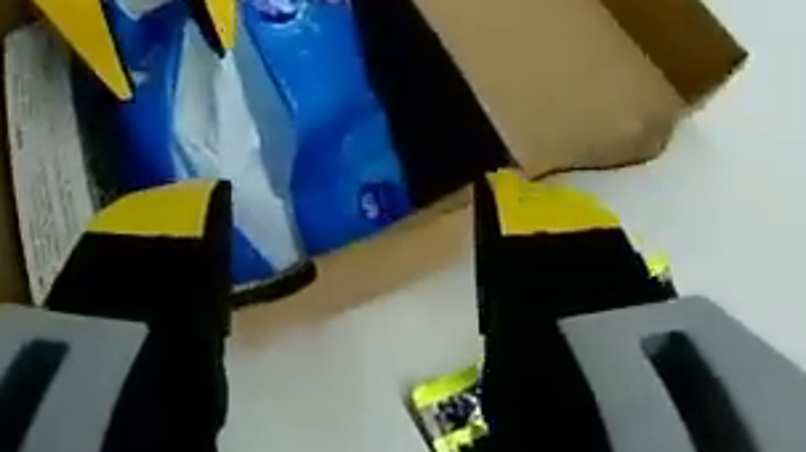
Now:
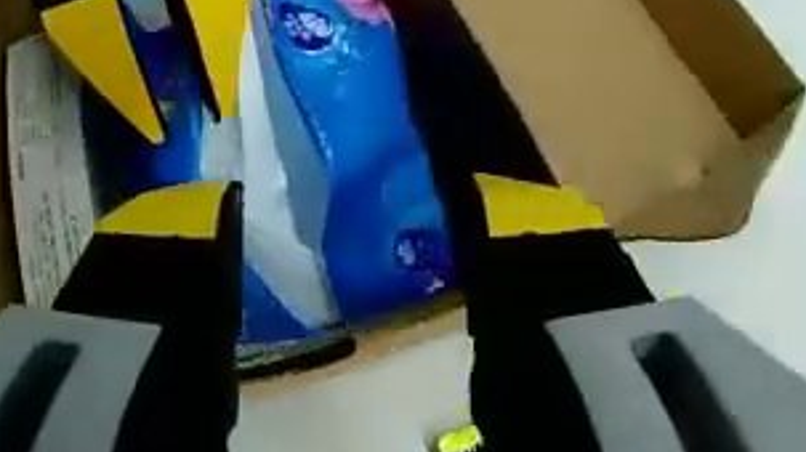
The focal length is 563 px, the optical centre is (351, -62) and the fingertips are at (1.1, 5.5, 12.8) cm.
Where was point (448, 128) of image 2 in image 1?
[403, 93]
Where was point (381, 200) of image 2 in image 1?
[343, 152]
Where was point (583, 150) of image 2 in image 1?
[524, 107]
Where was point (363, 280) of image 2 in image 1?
[328, 227]
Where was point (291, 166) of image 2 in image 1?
[263, 127]
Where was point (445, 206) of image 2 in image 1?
[402, 163]
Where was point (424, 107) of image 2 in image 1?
[379, 74]
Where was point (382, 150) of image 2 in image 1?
[343, 107]
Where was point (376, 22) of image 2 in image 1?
[335, 1]
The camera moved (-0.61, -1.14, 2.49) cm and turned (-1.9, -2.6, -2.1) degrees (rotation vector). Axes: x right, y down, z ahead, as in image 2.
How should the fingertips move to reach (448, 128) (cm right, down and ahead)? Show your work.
In image 1: (403, 93)
Lens distortion: too large to triangulate
Depth ≈ 17.0 cm
Right of the camera ≈ 3.1 cm
Down from the camera ≈ 6.1 cm
Offset = (right, down, depth) − fingertips = (3.1, 6.1, 17.0) − (1.1, 5.5, 12.8) = (2.0, 0.6, 4.2) cm
Between the fingers? no
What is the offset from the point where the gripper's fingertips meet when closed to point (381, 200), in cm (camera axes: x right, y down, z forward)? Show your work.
In image 1: (343, 152)
Lens distortion: too large to triangulate
Depth ≈ 14.5 cm
Right of the camera ≈ 0.9 cm
Down from the camera ≈ 7.4 cm
Offset = (right, down, depth) − fingertips = (0.9, 7.4, 14.5) − (1.1, 5.5, 12.8) = (-0.2, 1.9, 1.7) cm
Between the fingers? no
